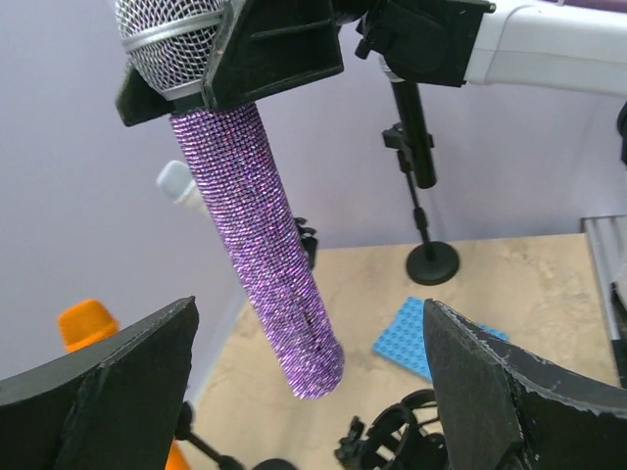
Q: How much distance separates the camera from the point at 553,293? Use a full sentence.
A: Looking through the camera, the point at 553,293 is about 703 mm away.
Q: What's farther from the viewpoint: the point at 483,384 or the point at 71,319? Use a full sentence.
A: Between the point at 71,319 and the point at 483,384, the one that lies farther from the camera is the point at 71,319.
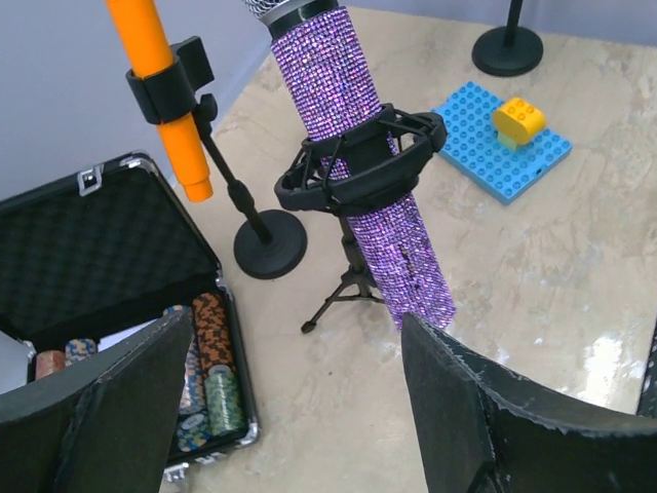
Q: How much distance separates the camera from the point at 342,203? Use a full sentence.
A: Looking through the camera, the point at 342,203 is about 210 mm away.
Q: What's farther from the viewpoint: the point at 98,254 or the point at 257,197? Use a full sentence.
A: Between the point at 257,197 and the point at 98,254, the one that lies farther from the camera is the point at 257,197.
